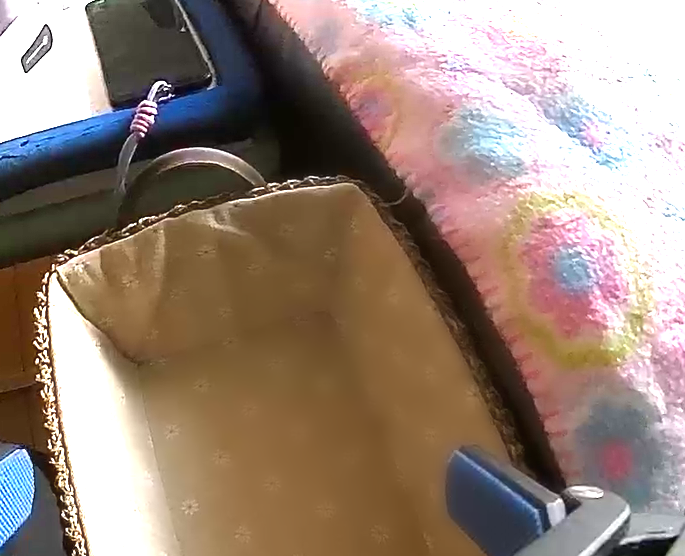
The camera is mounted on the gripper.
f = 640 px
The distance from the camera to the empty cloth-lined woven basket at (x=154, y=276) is 0.328 meters.
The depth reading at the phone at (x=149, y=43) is 0.441 meters.
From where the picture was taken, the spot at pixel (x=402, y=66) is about 0.338 meters away.
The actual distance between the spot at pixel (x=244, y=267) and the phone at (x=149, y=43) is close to 0.212 meters.
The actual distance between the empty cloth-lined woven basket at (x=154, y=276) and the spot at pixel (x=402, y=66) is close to 0.175 meters.
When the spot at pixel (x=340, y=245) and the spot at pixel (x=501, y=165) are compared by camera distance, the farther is the spot at pixel (x=340, y=245).
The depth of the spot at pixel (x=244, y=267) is 0.348 meters.
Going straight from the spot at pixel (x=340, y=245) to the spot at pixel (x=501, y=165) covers 0.104 meters.
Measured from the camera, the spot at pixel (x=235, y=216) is 0.332 meters away.
